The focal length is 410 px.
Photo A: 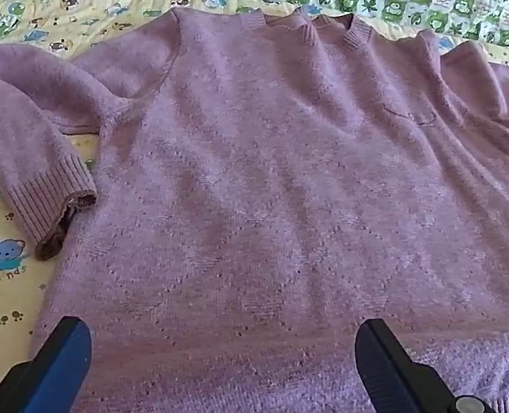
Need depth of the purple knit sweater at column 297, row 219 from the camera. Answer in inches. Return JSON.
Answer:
{"answer_in": 11.1}
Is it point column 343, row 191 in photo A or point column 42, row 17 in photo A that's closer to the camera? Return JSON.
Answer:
{"answer": "point column 343, row 191 in photo A"}
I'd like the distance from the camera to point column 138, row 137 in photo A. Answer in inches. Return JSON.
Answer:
{"answer_in": 12.5}
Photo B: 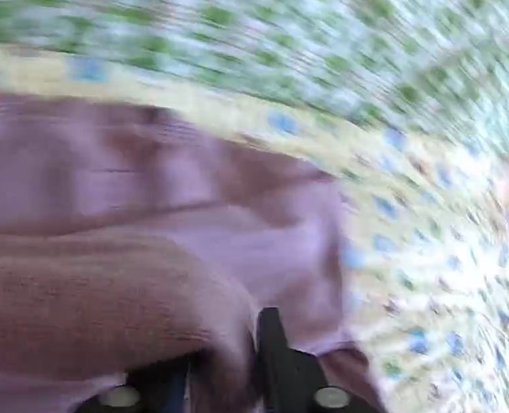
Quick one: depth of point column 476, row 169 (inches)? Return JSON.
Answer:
{"answer_in": 27.3}
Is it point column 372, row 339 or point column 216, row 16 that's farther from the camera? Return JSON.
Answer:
{"answer": "point column 372, row 339"}
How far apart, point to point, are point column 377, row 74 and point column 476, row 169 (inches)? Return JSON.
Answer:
{"answer_in": 14.4}
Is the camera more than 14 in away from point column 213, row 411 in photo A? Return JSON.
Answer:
{"answer": false}
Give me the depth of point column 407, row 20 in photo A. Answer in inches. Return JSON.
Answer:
{"answer_in": 22.2}
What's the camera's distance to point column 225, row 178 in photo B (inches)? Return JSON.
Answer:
{"answer_in": 14.9}
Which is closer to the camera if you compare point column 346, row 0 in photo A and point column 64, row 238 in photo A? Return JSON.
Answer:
{"answer": "point column 64, row 238 in photo A"}
